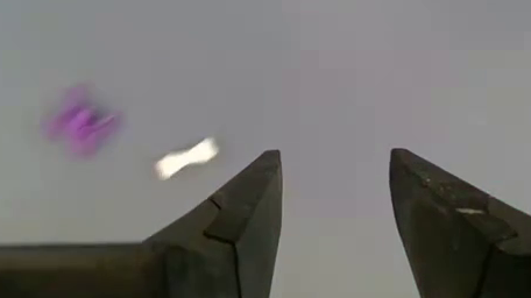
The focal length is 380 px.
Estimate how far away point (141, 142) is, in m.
0.18
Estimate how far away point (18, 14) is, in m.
0.16
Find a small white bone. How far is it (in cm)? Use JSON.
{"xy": [196, 156], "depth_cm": 18.1}
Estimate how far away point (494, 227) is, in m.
0.06
